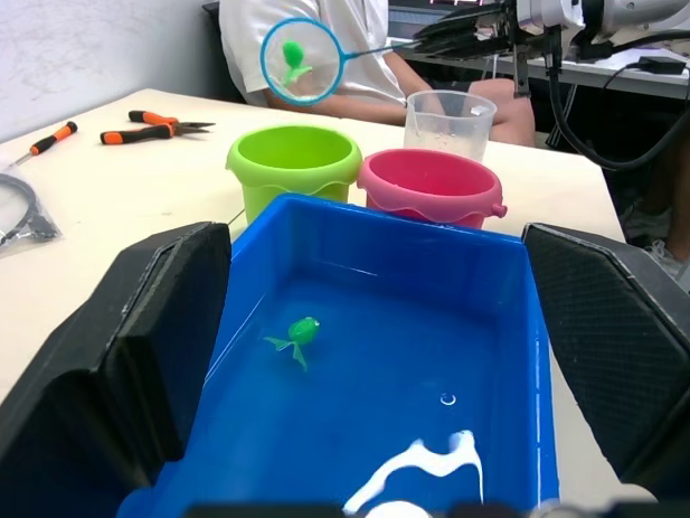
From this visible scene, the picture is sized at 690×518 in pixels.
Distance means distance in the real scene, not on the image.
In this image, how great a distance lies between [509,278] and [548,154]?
360 millimetres

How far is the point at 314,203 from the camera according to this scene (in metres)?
0.33

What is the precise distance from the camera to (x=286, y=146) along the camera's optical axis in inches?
16.54

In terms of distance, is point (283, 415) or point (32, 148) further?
point (32, 148)

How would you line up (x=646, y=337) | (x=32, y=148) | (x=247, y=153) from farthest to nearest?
(x=32, y=148), (x=247, y=153), (x=646, y=337)

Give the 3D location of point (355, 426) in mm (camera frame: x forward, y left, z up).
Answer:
(249, -5, -95)

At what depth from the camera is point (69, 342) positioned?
57 millimetres

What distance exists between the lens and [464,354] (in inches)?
11.68

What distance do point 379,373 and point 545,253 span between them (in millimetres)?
206

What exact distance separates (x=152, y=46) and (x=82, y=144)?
29.7cm

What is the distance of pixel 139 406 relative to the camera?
0.06 m

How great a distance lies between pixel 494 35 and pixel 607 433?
36.0cm

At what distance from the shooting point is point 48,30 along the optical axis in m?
0.61

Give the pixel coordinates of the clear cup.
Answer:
(449, 121)

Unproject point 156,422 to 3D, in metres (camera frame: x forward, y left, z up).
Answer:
(0.064, 0.028, -0.024)

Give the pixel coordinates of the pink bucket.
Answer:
(431, 185)

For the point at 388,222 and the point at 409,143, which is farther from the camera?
the point at 409,143

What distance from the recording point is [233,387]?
26.1 centimetres

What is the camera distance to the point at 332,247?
338 mm
